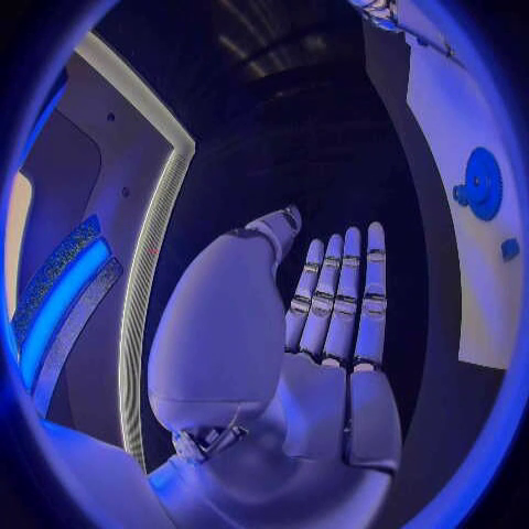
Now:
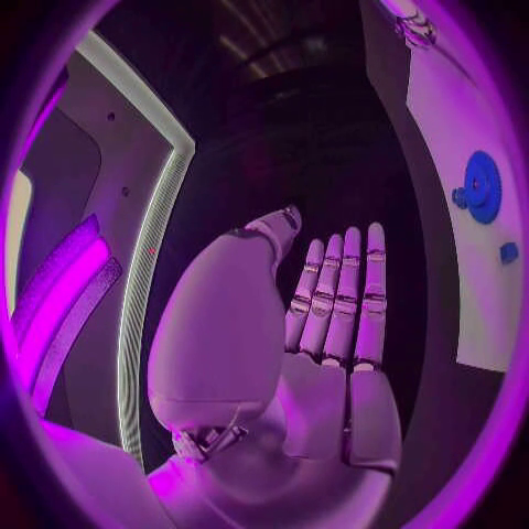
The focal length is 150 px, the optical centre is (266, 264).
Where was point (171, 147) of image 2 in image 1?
[171, 147]
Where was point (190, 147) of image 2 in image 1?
[190, 147]
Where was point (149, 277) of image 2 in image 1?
[150, 276]
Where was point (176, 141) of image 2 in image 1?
[176, 141]
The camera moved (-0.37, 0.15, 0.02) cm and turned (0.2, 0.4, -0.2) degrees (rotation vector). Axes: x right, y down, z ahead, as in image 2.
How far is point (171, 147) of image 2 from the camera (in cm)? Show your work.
In image 1: (171, 147)
Lens distortion: too large to triangulate
Depth by eye ≈ 132.0 cm
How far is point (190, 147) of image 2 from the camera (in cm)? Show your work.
In image 1: (190, 147)
Lens distortion: too large to triangulate
Depth by eye ≈ 143.9 cm
